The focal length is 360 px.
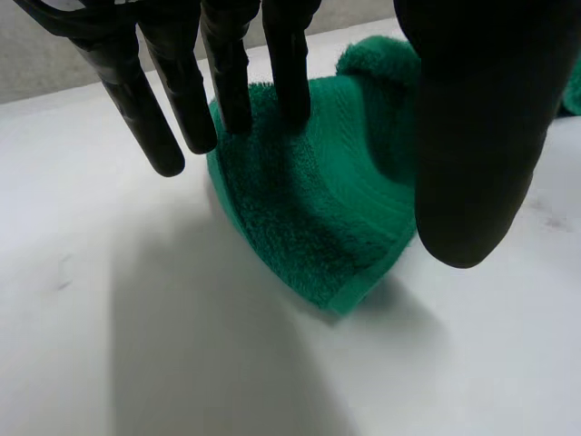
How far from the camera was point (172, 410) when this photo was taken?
213 mm

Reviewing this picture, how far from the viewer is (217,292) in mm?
273

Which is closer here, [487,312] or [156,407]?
[156,407]

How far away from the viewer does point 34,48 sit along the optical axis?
580 mm

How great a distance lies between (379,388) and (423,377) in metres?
0.030

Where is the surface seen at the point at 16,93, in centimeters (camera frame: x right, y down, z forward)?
(-46.5, -21.7, 59.9)

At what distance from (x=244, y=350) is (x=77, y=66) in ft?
2.033

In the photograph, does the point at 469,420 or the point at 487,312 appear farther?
the point at 487,312

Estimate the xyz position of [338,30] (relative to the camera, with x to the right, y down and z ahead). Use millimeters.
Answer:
(100, -408, 758)

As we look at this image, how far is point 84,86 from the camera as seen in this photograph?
0.622 metres

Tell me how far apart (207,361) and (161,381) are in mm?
30

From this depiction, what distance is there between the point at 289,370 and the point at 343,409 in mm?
41

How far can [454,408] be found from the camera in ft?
0.694

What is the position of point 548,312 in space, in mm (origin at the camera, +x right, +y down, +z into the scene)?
(187, 66, 256)

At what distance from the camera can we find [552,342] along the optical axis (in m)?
0.240

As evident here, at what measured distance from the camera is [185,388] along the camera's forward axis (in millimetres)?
222

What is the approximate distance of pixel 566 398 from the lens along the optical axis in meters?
0.215

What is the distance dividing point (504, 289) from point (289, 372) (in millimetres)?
176

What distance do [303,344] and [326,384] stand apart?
30mm

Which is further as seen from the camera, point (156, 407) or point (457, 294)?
point (457, 294)

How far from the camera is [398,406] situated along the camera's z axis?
213 mm
